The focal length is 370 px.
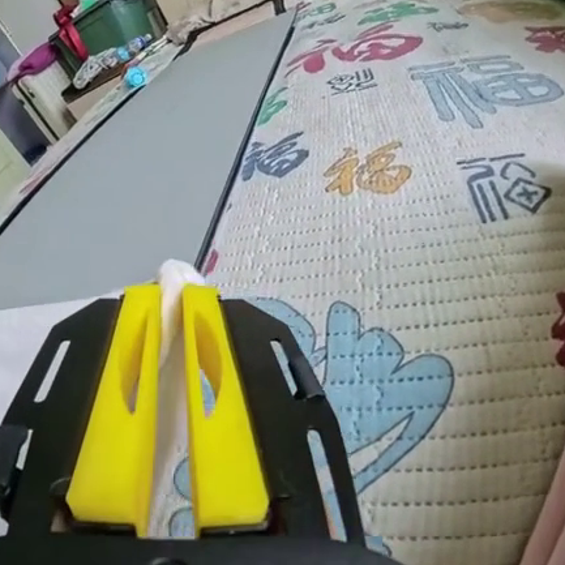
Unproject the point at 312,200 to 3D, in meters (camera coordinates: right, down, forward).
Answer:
(0.029, -0.074, 0.340)

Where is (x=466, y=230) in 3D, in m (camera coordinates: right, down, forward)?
(0.137, -0.038, 0.264)

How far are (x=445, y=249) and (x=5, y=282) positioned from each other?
20.38 inches

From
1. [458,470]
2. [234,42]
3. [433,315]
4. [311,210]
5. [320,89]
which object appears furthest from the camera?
[234,42]

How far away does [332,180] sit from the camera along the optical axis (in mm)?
351

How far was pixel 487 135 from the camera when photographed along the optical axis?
32.7 centimetres

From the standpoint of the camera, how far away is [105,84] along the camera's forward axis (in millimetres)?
1844

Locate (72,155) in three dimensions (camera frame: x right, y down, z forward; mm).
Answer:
(-510, -329, 796)

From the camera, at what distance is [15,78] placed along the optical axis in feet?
6.618

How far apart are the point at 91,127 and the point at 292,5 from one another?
3.072 feet

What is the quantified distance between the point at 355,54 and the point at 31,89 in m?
2.601

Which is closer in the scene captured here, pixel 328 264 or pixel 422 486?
pixel 422 486

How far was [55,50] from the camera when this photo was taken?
6.651 ft

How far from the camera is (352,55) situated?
1.899ft

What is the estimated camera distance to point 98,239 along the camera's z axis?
1.293 feet

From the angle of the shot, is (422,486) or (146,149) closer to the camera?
(422,486)

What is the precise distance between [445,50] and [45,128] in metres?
2.968

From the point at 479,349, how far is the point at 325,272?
0.121m

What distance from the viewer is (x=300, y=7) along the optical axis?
1188 millimetres

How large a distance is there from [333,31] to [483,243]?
2.398ft

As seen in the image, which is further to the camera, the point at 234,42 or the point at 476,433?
the point at 234,42

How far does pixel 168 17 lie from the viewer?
6.627 feet

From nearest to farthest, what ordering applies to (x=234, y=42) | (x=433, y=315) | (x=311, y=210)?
(x=433, y=315)
(x=311, y=210)
(x=234, y=42)
